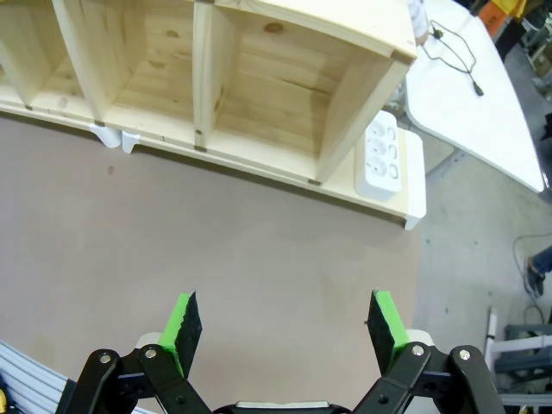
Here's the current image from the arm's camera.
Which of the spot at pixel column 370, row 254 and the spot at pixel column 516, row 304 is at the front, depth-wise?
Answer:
The spot at pixel column 370, row 254
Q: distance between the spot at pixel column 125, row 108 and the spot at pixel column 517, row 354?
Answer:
214.1 cm
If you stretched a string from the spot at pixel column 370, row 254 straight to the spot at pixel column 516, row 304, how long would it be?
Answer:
190.2 cm
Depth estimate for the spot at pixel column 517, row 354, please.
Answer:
131.3 cm
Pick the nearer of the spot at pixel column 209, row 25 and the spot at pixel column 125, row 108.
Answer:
The spot at pixel column 209, row 25
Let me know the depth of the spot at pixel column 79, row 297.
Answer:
40.7 cm
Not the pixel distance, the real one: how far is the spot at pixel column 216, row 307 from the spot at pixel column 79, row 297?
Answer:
22.1 cm
